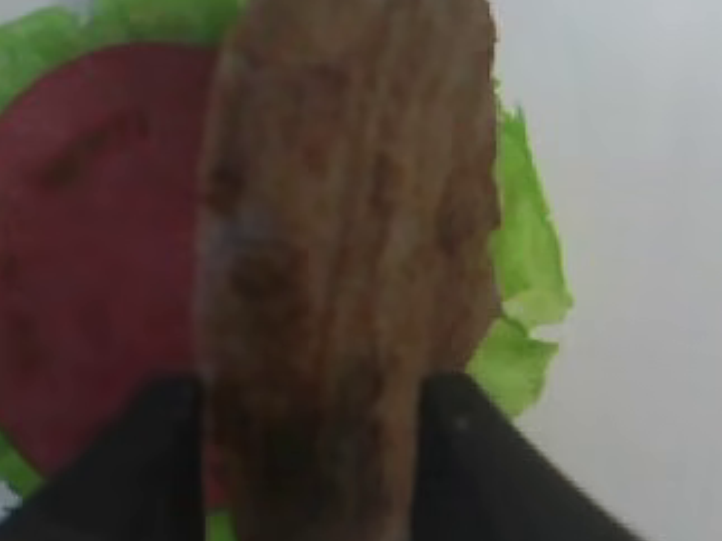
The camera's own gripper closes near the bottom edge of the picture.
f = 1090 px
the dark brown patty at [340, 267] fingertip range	33 mm
